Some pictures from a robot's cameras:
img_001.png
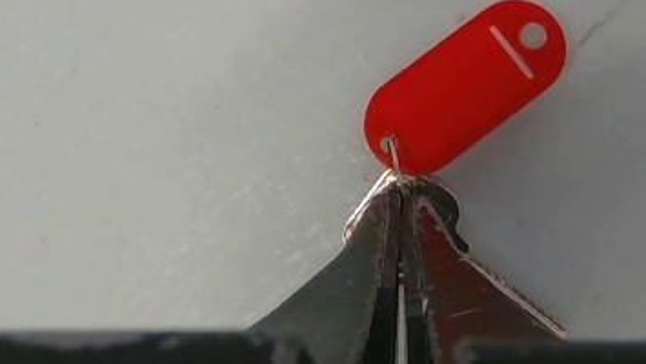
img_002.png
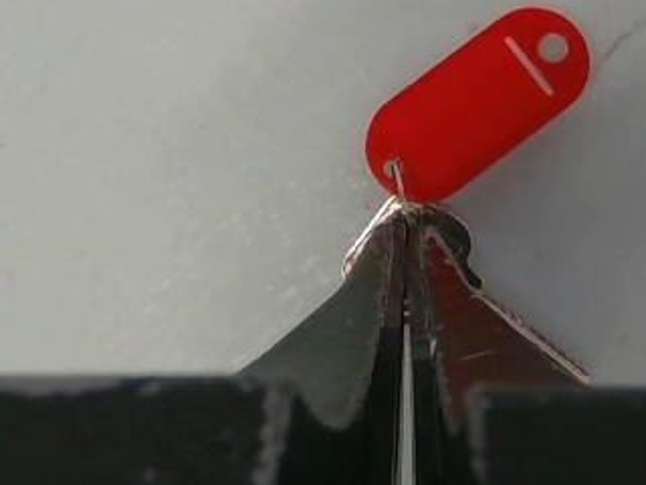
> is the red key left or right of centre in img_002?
right
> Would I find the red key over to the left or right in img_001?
right
